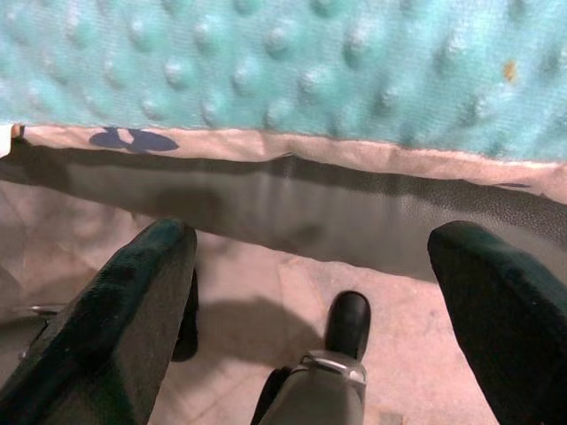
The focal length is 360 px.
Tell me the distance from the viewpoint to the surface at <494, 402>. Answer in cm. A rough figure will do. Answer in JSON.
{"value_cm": 7}
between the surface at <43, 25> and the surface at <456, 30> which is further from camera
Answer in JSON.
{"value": "surface at <43, 25>"}
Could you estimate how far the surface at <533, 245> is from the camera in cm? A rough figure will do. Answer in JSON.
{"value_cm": 19}
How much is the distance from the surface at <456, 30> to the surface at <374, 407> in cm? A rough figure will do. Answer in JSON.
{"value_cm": 66}
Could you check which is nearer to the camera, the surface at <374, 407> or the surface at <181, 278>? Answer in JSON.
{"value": "surface at <181, 278>"}
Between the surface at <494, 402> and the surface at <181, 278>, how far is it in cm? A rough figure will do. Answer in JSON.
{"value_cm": 7}
